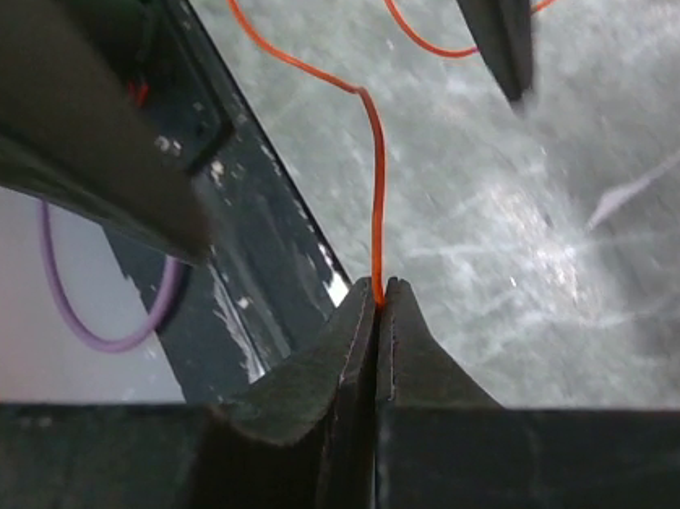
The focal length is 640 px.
<question>Estimate the extra distance from the camera to the surface at (344, 268) compared with the surface at (383, 365).
[a] 16.5 inches
[b] 8.1 inches</question>
<answer>[b] 8.1 inches</answer>
<question>Does the camera see the surface at (46, 391) from a shorter distance than the surface at (675, 138)?
[a] Yes
[b] No</question>
<answer>[b] No</answer>
<question>Of the two, the surface at (309, 326) and the surface at (189, 15), which one is farther back?
[a] the surface at (309, 326)
[b] the surface at (189, 15)</question>
<answer>[b] the surface at (189, 15)</answer>
<question>How far into the scene is the surface at (266, 355), counting from the camera?
[a] 6.1 inches
[b] 12.7 inches</question>
<answer>[b] 12.7 inches</answer>
